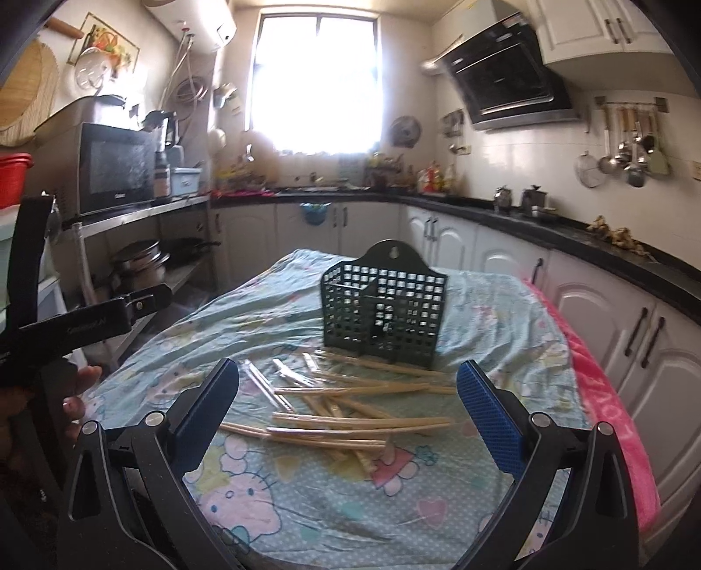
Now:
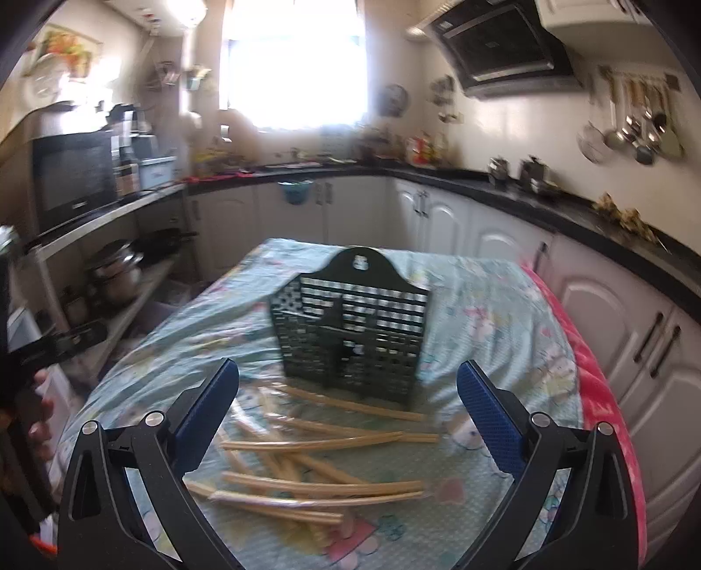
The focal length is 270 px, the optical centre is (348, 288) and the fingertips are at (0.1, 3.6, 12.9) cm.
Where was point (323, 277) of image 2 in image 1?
[362, 264]
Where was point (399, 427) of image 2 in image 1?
[425, 380]
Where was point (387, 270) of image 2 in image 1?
[415, 257]
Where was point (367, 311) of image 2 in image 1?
[397, 293]
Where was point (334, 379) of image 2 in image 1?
[369, 346]
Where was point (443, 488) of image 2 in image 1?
[465, 426]
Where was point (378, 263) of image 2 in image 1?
[407, 252]
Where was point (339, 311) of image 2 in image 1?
[376, 291]
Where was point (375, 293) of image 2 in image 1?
[404, 278]
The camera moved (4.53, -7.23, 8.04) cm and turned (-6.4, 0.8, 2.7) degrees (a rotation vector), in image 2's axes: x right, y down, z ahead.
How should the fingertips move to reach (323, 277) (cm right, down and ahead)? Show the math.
Match in image 1: (362, 264)
Lens distortion: small
Corrected for the turn = (362, 264) rotated by (6.4, -0.8, -2.7) degrees = (357, 233)
Shift in y = 233 − 277 = -44 px
Pixels from centre = 233 − 288 = -55 px
Depth = (focal length × move down − pixels from centre × move ahead) / shift = (270 × (-7.23) − (-55) × 8.04) / (-44) = (-1952.1 − (-442.2)) / (-44) = -1509.9 / (-44) = 34.3 cm
Right of the camera = (x − centre x) × depth / focal length = (323 − 348) × 34.3 / 270 = -3.2 cm
Down from the camera = (y − centre y) × depth / focal length = (277 − 288) × 34.3 / 270 = -1.4 cm
From the fingertips = (right, down, depth) − fingertips = (-3.2, -1.4, 34.3) − (0.1, 3.6, 12.9) = (-3.3, -5.0, 21.4) cm
Between the fingers? no
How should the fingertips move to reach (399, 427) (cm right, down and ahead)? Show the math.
Match in image 1: (425, 380)
Lens distortion: too large to triangulate
Depth by eye ≈ 26.7 cm
Right of the camera ≈ 5.7 cm
Down from the camera ≈ 15.4 cm
From the fingertips = (right, down, depth) − fingertips = (5.7, 15.4, 26.7) − (0.1, 3.6, 12.9) = (5.6, 11.8, 13.8) cm
Between the fingers? no
